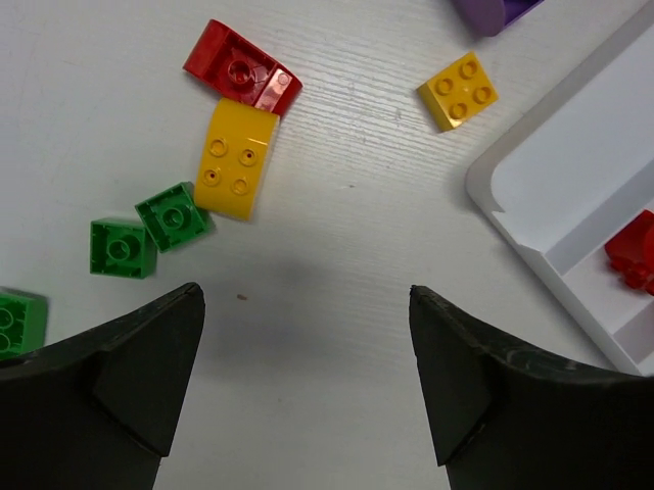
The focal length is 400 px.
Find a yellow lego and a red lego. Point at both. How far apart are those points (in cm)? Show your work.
Yellow lego: pixel (460, 92), depth: about 22.8 cm
Red lego: pixel (223, 58), depth: about 22.0 cm
Offset in the image plane: about 13.4 cm
Depth offset = 22.8 - 22.0 = 0.8 cm
Total distance = sqrt(offset in the image plane^2 + depth offset^2) = sqrt(13.4^2 + 0.8^2) = 13.4 cm
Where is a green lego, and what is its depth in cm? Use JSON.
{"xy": [124, 252], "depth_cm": 24.5}
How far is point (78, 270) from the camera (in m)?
0.258
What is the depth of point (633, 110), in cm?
25.0
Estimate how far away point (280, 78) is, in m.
0.223
